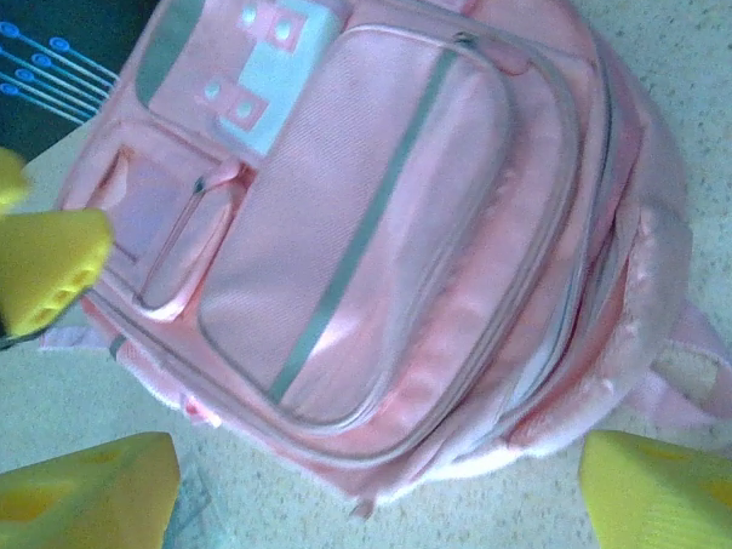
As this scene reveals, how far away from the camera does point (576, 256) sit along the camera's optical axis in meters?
0.211

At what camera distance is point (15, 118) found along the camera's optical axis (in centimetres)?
60.1

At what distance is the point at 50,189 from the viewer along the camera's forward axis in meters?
0.643

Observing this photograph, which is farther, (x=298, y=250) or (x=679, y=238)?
(x=298, y=250)

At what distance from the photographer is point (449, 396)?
235 mm

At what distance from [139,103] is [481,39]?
28.4cm

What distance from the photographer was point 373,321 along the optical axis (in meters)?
0.247

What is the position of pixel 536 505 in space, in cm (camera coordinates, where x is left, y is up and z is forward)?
(-9.7, -13.2, 26.6)

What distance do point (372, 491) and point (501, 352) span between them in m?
0.103

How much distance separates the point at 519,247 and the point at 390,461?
5.14 inches

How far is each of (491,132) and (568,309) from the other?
3.61 inches

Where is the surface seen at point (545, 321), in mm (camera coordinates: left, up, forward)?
(-84, -22, 219)

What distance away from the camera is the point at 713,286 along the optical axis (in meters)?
0.240

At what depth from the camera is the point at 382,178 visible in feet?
0.851

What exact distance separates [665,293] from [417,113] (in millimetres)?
148

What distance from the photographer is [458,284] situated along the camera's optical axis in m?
0.234

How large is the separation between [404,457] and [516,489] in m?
0.078

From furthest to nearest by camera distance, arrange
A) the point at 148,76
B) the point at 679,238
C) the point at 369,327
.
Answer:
the point at 148,76
the point at 369,327
the point at 679,238

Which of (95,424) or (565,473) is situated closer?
(565,473)

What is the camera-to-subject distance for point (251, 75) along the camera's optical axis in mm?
352

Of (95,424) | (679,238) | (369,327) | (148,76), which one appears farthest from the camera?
(95,424)

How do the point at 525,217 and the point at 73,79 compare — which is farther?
the point at 73,79

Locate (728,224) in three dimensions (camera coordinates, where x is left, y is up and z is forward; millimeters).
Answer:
(-188, 26, 241)
